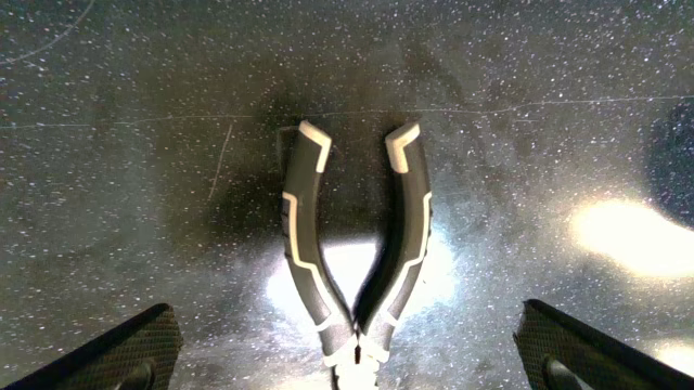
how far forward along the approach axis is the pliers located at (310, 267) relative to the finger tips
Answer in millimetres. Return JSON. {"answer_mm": 33}
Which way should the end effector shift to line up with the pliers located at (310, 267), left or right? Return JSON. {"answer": "left"}
